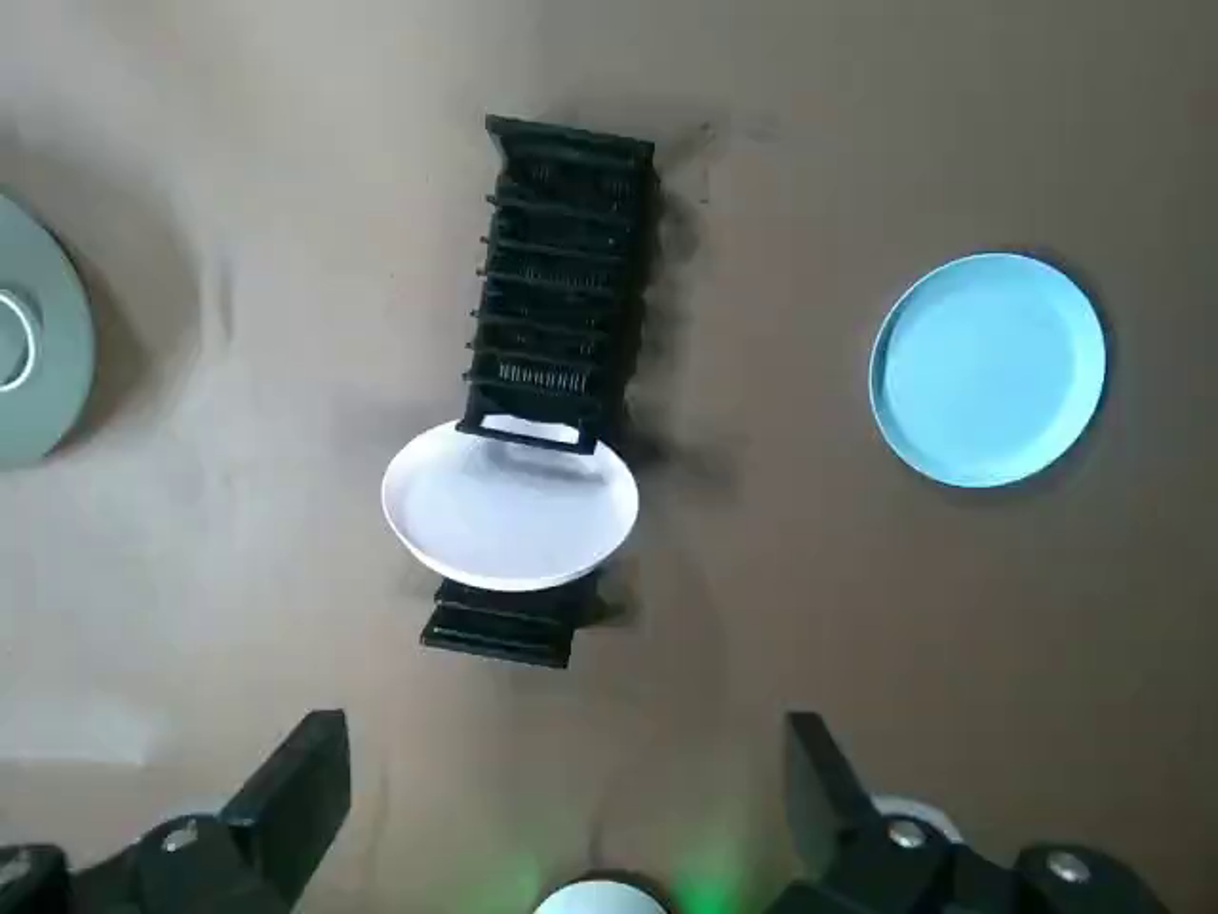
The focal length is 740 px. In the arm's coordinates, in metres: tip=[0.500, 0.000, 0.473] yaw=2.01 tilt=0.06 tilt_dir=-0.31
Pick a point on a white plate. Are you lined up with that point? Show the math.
White plate: pixel (497, 515)
Where the gripper would land: (627, 434)
Offset right in the image ≈ -0.095 m
Offset up in the image ≈ -0.048 m
Image right, in the arm's axes = (cos(yaw), sin(yaw)) = (cos(2.01), sin(2.01)) = (-0.425, 0.905)
Image up, in the arm's axes = (-sin(yaw), cos(yaw)) = (-0.905, -0.425)
Move = offset right · image right + offset up · image up = -0.095 · (-0.425, 0.905) + (-0.048) · (-0.905, -0.425) = (0.084, -0.066) m
Target = tip + move = (0.500, 0.000) + (0.084, -0.066) = (0.584, -0.066) m
Distance to move = √(0.084² + (-0.066)²) = 0.107 m
Lined up (within 0.02 m)? 0.107 ≥ 0.02, so no
